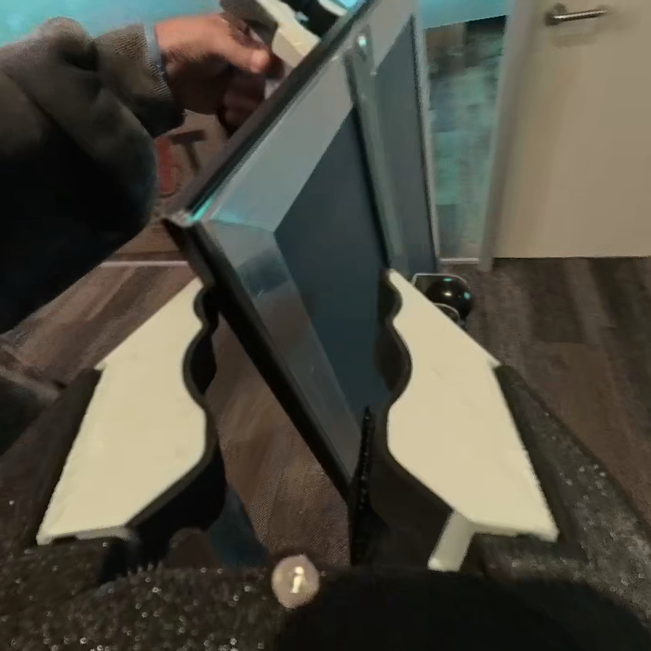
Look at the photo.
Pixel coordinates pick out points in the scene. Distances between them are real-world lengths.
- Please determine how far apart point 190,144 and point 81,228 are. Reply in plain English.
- Around 1.335 metres, point to point.
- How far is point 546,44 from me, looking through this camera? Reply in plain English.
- I'd estimate 1.309 metres.
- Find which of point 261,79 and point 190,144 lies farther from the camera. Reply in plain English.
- That would be point 190,144.
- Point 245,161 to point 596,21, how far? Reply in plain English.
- Around 1.633 metres, point to point.
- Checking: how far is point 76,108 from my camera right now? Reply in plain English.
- That's 0.307 metres.
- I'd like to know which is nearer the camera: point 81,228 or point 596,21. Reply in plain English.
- It's point 81,228.
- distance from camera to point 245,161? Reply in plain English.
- It's roughly 0.121 metres from the lens.
